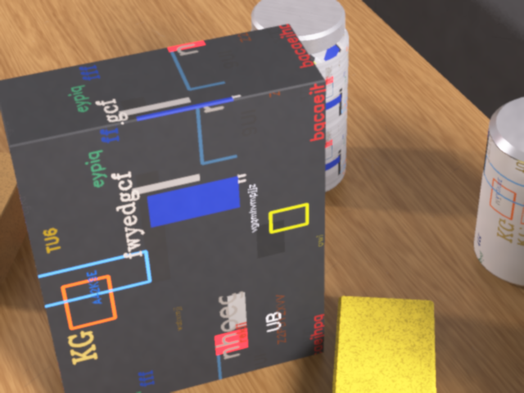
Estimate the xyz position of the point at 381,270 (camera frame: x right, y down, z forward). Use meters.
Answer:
(0.081, 0.051, 0.760)

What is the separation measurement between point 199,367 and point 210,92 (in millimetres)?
193

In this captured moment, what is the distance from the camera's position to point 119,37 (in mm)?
994

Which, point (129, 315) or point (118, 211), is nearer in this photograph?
point (118, 211)

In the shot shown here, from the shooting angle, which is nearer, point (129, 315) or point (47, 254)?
point (47, 254)

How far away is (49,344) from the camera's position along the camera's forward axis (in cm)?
71.8

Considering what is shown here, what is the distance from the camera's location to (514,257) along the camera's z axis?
0.73m

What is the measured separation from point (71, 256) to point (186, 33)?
1.454ft

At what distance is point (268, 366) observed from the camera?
697 millimetres

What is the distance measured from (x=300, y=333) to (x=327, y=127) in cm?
16.2

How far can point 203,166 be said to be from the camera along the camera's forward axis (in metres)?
0.58

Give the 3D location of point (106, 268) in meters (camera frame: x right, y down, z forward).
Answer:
(-0.084, 0.039, 0.603)

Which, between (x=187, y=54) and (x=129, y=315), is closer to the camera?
(x=187, y=54)

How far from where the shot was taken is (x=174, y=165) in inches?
22.58

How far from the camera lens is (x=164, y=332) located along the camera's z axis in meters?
0.65

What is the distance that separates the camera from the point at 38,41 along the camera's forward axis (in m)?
0.99

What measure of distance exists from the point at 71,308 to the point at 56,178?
0.300ft

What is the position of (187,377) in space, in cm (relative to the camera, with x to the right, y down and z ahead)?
(-4.6, 11.1, 68.0)

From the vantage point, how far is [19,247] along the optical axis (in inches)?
30.94

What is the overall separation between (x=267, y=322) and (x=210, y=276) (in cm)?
5.9

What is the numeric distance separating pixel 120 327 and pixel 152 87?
5.82 inches
